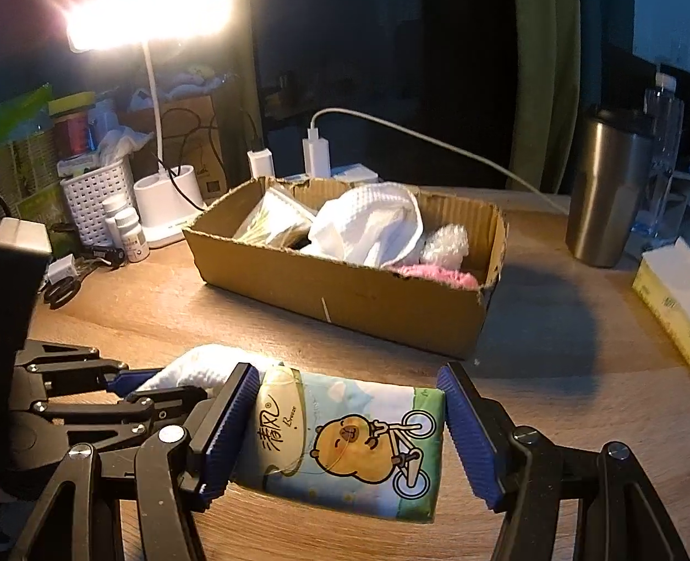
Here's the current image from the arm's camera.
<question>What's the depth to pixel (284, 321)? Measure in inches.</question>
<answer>approximately 10.8 inches</answer>
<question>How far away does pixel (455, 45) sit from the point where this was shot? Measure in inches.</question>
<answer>approximately 27.2 inches</answer>
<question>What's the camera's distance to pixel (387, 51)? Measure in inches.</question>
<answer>approximately 27.5 inches</answer>
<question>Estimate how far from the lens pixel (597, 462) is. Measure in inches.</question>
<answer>approximately 2.4 inches</answer>
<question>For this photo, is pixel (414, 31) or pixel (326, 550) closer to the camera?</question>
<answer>pixel (326, 550)</answer>
